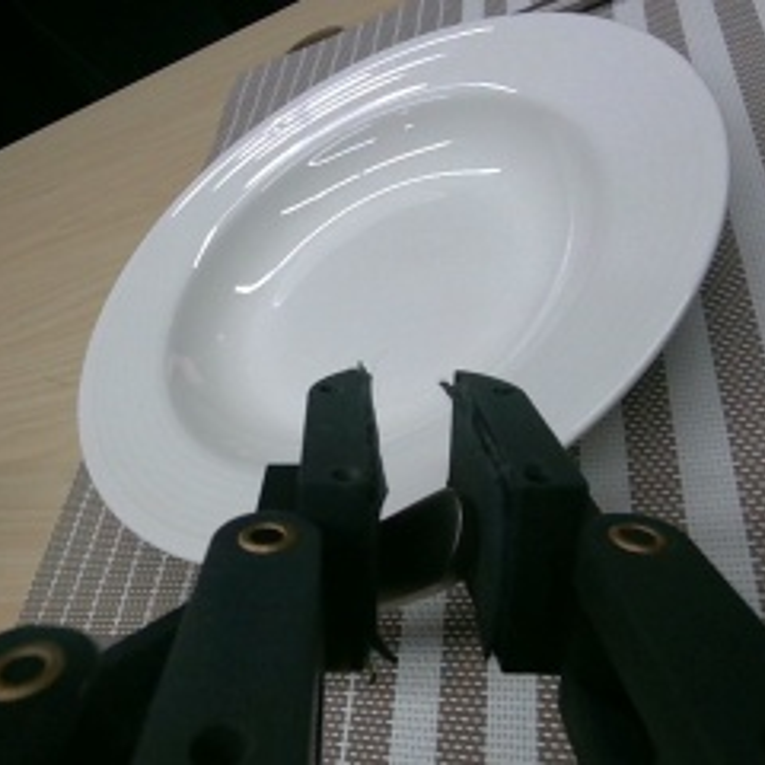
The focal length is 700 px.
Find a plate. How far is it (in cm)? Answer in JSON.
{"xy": [457, 218], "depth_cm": 24.1}
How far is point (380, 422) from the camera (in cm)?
20.8
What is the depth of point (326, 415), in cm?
9.1
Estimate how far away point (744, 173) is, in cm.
20.3
